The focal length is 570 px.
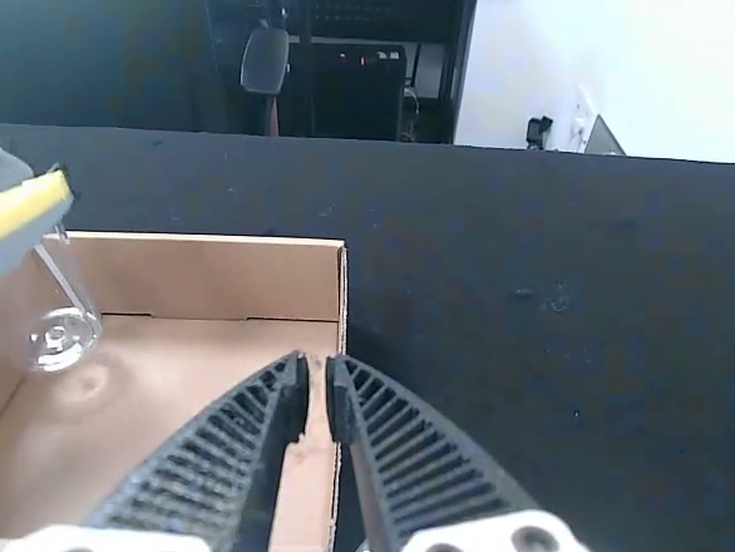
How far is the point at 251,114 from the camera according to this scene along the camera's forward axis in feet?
3.055

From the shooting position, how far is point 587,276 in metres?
0.332

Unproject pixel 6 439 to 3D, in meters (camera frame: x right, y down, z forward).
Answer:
(-0.156, 0.071, 0.245)

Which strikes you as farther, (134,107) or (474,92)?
(474,92)

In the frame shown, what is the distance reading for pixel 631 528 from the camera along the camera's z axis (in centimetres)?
22.2

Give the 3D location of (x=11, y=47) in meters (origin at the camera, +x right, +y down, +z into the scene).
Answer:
(-0.420, -0.270, 0.660)

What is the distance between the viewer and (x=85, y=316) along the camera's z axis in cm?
25.8

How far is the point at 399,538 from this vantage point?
0.272 feet

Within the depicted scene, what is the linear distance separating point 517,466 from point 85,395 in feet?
0.641

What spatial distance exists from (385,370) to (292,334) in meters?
0.048

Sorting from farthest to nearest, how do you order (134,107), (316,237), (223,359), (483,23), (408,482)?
(483,23), (134,107), (316,237), (223,359), (408,482)

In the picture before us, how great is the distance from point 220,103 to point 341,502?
2.170 feet

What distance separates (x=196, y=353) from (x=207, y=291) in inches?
1.19

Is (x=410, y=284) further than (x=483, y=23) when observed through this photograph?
No

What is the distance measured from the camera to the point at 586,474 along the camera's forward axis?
23.8cm

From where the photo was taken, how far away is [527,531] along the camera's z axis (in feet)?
0.266

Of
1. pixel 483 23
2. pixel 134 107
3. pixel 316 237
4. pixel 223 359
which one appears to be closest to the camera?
pixel 223 359

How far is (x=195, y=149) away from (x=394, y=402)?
0.365 meters

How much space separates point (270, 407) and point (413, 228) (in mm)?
260

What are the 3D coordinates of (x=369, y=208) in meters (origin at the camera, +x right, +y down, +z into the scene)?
(0.001, -0.045, 0.378)

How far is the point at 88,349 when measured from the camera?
0.266 meters

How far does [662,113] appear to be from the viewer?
1.016 metres

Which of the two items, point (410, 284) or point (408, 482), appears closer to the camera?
point (408, 482)
